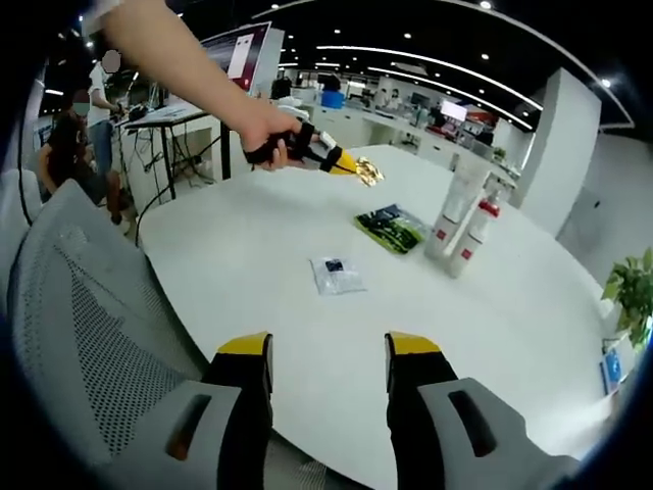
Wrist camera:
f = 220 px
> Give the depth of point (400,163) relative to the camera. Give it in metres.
0.804 m
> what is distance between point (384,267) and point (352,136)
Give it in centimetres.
272.8 cm
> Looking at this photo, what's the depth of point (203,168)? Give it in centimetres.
178.3 cm
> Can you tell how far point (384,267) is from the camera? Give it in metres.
0.315 m
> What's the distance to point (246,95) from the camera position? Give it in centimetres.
24.0 cm
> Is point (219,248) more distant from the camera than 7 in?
yep
